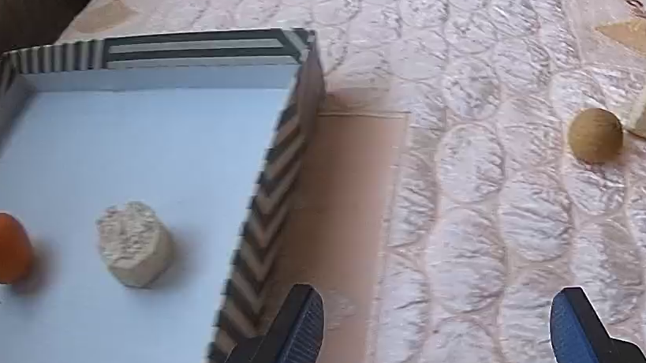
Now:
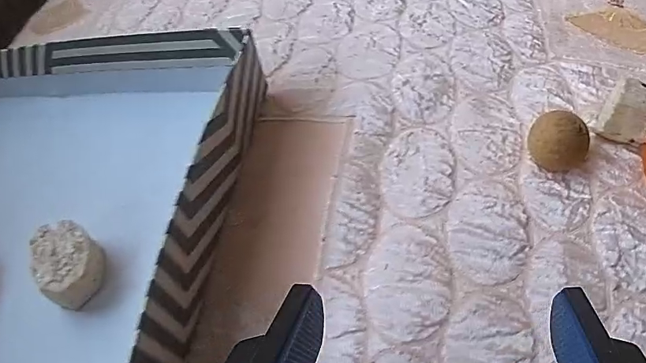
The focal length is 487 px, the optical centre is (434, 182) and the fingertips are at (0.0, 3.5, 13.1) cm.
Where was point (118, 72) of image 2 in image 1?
[178, 67]
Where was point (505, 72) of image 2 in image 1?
[543, 76]
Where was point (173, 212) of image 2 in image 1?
[255, 190]
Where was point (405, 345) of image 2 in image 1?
[466, 314]
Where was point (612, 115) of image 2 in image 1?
[642, 113]
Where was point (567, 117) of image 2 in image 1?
[603, 114]
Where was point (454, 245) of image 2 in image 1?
[506, 226]
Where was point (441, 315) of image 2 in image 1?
[497, 287]
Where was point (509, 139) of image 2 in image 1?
[550, 134]
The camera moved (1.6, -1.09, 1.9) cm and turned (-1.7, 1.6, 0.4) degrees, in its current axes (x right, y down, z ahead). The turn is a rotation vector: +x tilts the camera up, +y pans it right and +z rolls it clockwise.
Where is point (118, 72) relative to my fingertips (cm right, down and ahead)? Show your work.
In image 1: (178, 67)
Lens distortion: too large to triangulate
Depth by eye ~ 20.1 cm
Right of the camera ~ -15.7 cm
Down from the camera ~ -5.5 cm
From the fingertips = (right, down, depth) - fingertips = (-15.7, -5.5, 20.1) - (0.0, 3.5, 13.1) = (-15.7, -9.0, 7.0) cm
Between the fingers? no
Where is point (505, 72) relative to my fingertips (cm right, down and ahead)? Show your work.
In image 1: (543, 76)
Lens distortion: too large to triangulate
Depth by eye ~ 22.6 cm
Right of the camera = (x - centre x) * depth / focal length = (505 - 434) * 22.6 / 487 = 3.3 cm
Down from the camera = (y - centre y) * depth / focal length = (72 - 182) * 22.6 / 487 = -5.1 cm
From the fingertips = (right, down, depth) - fingertips = (3.3, -5.1, 22.6) - (0.0, 3.5, 13.1) = (3.3, -8.6, 9.5) cm
Between the fingers? no
